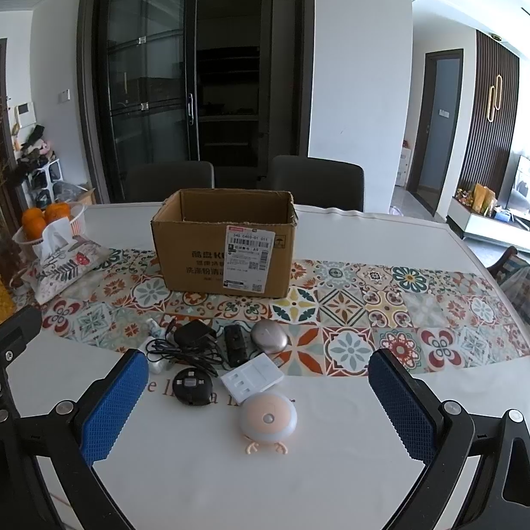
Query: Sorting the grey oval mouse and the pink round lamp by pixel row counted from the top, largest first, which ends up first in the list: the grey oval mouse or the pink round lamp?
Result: the pink round lamp
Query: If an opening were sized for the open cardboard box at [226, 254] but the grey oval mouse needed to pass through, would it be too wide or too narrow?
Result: too wide
